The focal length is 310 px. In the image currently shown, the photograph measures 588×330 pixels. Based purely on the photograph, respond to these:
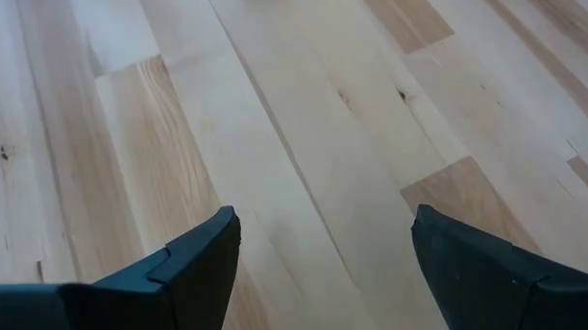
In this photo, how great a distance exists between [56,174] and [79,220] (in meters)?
0.033

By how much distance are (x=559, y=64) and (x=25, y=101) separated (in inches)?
13.01

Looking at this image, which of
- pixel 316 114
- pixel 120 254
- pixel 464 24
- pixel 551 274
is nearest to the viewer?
pixel 551 274

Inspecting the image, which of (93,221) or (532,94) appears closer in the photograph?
(93,221)

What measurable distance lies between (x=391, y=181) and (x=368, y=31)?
10.4 centimetres

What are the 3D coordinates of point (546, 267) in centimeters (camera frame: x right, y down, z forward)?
(5.2, 2.1, 6.3)

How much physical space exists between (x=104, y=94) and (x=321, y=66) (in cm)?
13.5

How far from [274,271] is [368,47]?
148 millimetres

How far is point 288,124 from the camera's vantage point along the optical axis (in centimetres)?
18.0

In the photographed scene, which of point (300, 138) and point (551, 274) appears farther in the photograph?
point (300, 138)

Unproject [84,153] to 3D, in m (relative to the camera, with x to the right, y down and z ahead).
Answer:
(-0.120, -0.007, 0.177)

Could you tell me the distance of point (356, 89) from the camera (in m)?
0.187

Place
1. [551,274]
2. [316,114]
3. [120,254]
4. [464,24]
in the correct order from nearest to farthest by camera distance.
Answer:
[551,274]
[120,254]
[316,114]
[464,24]

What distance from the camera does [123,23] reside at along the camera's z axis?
0.213 metres

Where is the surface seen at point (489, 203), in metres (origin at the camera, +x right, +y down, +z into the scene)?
(0.101, 0.020, 0.159)

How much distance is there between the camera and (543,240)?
15.1 centimetres

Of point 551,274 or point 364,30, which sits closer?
point 551,274

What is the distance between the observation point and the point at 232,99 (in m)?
0.187

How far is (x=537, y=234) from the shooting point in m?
0.152

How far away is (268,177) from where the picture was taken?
16.8 centimetres

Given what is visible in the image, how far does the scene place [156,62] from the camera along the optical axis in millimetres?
199

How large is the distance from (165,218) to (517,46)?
0.235 m

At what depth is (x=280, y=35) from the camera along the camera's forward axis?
0.671 feet
